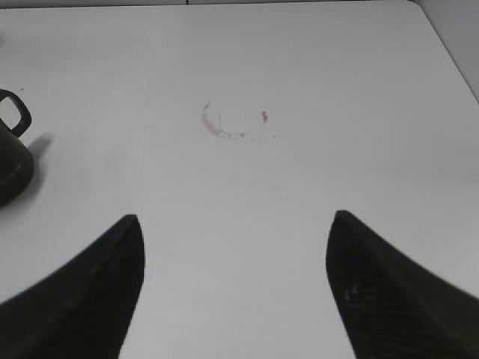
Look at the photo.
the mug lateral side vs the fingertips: left
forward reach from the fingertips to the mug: 25 cm
